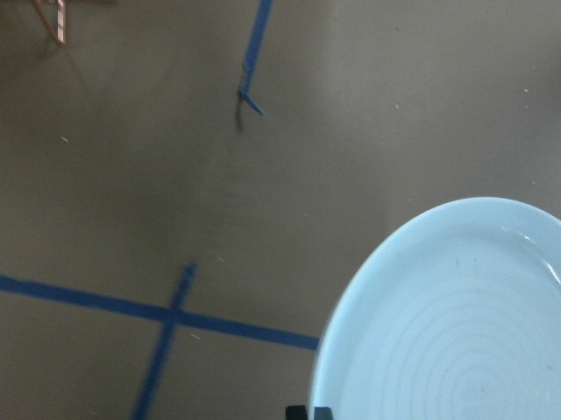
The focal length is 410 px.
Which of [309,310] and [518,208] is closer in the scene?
[518,208]

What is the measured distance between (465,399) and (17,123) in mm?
313

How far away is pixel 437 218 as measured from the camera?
0.618ft

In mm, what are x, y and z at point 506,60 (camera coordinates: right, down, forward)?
(219, -148, 394)

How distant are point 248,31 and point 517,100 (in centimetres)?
26.4

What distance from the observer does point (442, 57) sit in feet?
1.23

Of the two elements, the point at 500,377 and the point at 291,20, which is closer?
the point at 500,377

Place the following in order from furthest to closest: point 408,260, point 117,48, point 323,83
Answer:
point 323,83, point 117,48, point 408,260

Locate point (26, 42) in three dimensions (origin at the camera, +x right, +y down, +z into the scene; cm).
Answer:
(-17.7, -11.9, 28.3)

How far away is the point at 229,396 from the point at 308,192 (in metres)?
0.16

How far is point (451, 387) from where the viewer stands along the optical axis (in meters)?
0.19

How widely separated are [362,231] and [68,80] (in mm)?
245

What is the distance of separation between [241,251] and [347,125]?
0.451 ft

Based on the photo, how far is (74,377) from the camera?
26.1 centimetres

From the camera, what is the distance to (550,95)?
15.85 inches

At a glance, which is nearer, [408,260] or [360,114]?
[408,260]

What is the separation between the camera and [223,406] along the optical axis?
0.928 ft

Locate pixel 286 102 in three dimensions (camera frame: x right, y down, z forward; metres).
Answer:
(0.004, -0.088, 0.328)

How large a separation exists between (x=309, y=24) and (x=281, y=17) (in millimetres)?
25

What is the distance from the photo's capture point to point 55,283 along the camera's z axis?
0.27 m

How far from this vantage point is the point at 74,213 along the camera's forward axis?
0.904 ft

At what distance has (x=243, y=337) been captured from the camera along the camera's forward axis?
0.29m

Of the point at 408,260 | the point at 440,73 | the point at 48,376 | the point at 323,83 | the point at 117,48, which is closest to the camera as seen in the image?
the point at 408,260
